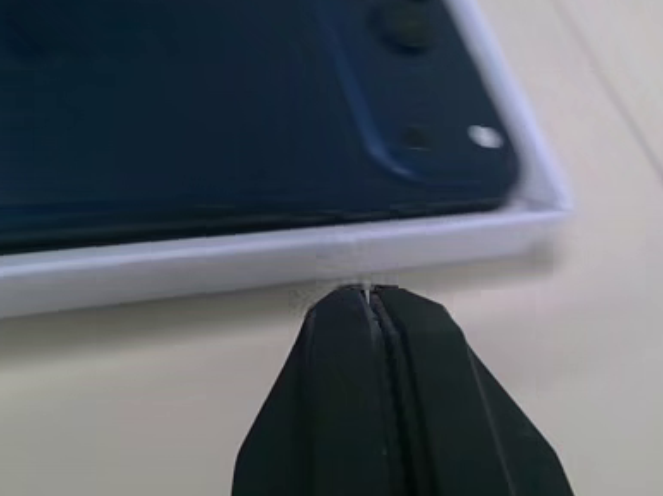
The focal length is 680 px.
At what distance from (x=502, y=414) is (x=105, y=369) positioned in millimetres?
79

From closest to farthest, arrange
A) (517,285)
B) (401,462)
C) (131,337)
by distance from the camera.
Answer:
(401,462) → (131,337) → (517,285)

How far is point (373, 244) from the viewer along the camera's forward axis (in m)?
0.143

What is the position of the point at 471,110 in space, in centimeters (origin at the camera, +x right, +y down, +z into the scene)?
(3.5, -3.4, 16.9)

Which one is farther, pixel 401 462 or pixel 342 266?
pixel 342 266

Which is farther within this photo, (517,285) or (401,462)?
(517,285)

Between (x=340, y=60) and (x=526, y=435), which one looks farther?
(x=340, y=60)

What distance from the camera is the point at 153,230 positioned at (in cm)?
11.9

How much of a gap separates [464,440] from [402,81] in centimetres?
11.5

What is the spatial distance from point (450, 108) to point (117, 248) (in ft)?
0.291

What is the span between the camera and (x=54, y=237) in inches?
4.39

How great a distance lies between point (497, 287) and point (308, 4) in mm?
86

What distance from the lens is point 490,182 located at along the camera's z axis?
162 mm

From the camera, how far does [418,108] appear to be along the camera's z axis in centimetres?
16.1

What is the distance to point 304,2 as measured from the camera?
0.528ft

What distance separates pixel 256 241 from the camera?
0.421ft

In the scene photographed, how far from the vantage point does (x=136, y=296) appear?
125mm

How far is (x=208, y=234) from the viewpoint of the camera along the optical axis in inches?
4.94

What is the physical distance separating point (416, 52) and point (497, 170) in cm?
3.5

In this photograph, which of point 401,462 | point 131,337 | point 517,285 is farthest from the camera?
point 517,285

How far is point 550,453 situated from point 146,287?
0.081m

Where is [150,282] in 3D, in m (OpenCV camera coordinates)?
(-0.033, 0.006, 0.123)

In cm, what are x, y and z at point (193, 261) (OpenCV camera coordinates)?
(-2.5, 0.3, 12.3)
